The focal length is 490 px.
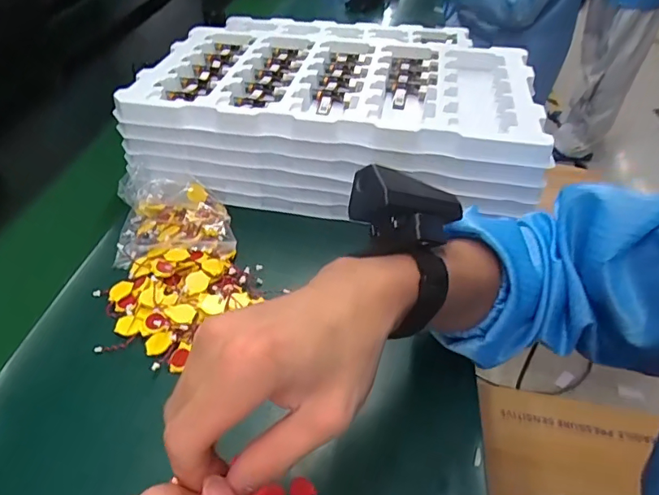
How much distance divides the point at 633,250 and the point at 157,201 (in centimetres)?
42.3

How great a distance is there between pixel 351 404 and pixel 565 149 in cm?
196.2

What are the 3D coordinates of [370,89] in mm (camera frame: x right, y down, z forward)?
(43, -167, 524)

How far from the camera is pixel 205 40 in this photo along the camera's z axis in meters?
0.640

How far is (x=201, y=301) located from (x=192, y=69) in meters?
0.309

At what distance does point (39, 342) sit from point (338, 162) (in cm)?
30.8

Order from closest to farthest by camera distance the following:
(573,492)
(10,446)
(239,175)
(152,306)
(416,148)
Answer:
(10,446) → (152,306) → (416,148) → (239,175) → (573,492)

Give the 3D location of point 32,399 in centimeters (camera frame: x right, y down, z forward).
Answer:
(-21.7, 11.1, 34.2)

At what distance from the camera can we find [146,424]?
340 millimetres

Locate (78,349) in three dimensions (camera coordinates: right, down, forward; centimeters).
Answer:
(-20.3, 8.2, 38.1)

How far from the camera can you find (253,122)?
18.77 inches

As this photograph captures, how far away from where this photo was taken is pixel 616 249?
0.314 metres

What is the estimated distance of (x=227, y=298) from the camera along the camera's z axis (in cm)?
41.2

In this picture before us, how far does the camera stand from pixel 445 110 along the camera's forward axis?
1.598ft

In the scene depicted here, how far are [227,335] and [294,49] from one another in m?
0.511

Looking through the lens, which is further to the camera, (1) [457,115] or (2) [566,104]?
(2) [566,104]

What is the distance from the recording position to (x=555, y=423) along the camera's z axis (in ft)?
2.896

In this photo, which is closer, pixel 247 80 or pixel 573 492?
pixel 247 80

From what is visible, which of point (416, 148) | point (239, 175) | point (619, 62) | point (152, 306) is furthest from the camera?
point (619, 62)

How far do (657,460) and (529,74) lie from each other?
0.405 metres

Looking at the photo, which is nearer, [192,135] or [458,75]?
[192,135]

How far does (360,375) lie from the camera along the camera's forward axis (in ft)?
0.730

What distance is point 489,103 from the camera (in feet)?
1.705
